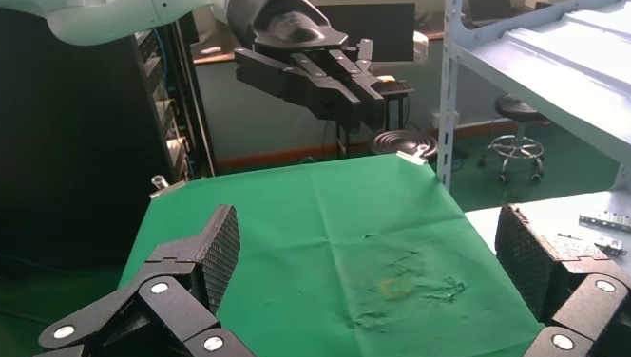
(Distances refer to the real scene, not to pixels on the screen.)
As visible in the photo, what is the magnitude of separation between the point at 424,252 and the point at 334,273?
169mm

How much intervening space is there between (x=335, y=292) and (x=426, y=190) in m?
0.359

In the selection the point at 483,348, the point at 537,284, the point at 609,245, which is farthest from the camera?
the point at 609,245

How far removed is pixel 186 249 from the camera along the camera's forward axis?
0.398 feet

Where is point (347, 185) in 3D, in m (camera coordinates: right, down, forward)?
(0.074, 0.017, 0.943)

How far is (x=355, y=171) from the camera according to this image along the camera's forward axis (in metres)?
0.997

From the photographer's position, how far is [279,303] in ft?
2.151

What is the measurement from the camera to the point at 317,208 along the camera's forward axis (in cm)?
87.3

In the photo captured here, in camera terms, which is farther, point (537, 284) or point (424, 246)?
point (424, 246)

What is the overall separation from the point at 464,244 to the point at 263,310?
37.5 cm

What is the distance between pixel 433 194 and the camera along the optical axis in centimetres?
88.8

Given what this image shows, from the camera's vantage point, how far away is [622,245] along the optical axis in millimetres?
816

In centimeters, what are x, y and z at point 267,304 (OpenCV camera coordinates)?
(-7.5, 20.0, 65.8)

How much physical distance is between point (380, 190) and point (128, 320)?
841 millimetres

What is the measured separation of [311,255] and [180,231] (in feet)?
0.924

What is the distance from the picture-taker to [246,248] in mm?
783

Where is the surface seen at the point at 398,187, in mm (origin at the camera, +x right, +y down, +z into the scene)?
(188, 21, 923)

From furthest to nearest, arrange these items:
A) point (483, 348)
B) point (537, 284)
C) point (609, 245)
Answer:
point (609, 245) > point (483, 348) > point (537, 284)

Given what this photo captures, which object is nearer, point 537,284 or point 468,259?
point 537,284

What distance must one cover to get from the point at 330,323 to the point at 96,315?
1.827 feet

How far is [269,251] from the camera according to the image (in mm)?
769

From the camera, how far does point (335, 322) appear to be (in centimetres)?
61.3
